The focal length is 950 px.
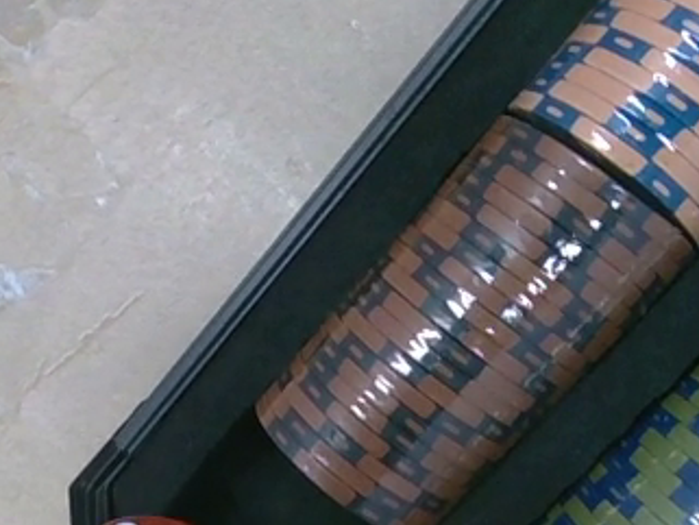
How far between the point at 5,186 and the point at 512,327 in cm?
15.4

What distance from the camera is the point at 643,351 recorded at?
168 mm

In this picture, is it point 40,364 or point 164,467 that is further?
point 40,364

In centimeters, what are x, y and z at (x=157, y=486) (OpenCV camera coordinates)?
(-3.9, 4.5, 18.5)

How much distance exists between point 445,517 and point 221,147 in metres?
0.112

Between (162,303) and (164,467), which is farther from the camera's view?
(162,303)

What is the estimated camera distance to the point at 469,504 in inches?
6.78

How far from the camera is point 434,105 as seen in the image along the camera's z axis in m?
0.178

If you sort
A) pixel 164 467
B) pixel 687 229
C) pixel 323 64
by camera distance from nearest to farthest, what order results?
pixel 687 229, pixel 164 467, pixel 323 64

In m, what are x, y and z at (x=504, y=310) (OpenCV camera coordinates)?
(0.024, 0.008, 0.158)

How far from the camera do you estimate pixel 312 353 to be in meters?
0.171

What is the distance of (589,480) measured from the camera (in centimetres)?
16.6

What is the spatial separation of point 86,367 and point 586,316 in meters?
0.137

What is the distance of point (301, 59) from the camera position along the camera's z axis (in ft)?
0.776

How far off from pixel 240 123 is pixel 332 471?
0.352 feet

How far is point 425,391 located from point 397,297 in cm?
1.6

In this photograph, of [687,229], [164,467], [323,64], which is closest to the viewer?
[687,229]

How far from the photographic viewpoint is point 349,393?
0.533 feet

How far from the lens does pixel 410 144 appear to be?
178mm

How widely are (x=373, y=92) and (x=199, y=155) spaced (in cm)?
4.5

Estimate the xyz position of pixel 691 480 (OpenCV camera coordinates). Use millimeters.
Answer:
(51, 33, 153)

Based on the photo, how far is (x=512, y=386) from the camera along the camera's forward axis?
16.1 cm

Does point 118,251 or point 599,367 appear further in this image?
point 118,251
